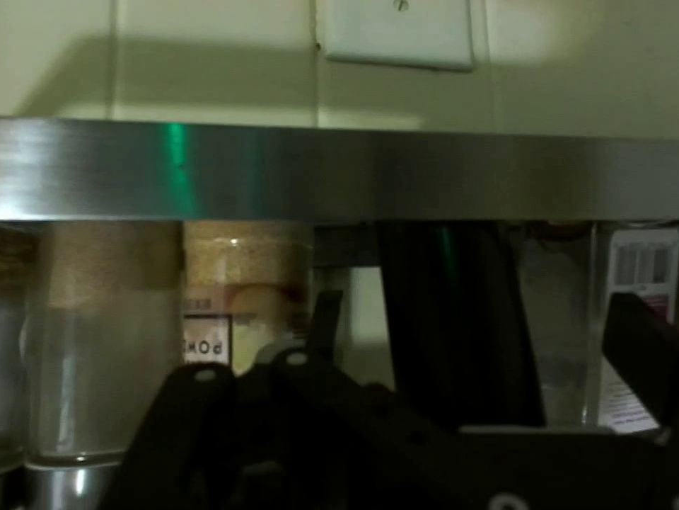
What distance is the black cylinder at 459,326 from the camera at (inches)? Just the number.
5.3
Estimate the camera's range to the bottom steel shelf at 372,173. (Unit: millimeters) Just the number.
134
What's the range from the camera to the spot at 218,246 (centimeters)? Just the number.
16.4
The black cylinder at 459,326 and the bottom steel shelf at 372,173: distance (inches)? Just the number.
1.8
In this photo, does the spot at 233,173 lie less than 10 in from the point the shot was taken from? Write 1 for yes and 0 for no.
1
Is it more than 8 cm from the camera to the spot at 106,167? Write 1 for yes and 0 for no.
1
